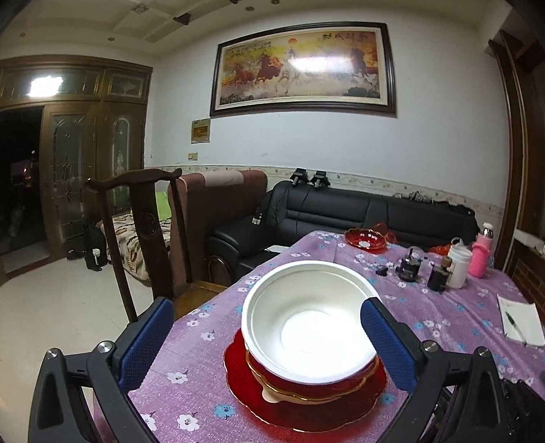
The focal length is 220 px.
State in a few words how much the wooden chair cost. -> Can't tell from the photo.
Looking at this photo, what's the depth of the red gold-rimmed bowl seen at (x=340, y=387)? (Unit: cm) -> 16 cm.
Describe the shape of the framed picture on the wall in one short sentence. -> It is a wide, horizontal rectangle.
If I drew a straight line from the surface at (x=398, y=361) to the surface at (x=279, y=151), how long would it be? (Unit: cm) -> 209 cm.
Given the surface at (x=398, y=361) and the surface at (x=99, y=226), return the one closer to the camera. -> The surface at (x=398, y=361).
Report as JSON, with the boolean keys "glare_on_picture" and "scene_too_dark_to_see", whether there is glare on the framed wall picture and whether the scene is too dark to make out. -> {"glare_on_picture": true, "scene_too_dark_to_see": false}
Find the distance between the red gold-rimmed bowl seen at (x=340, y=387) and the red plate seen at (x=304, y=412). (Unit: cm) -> 4 cm.
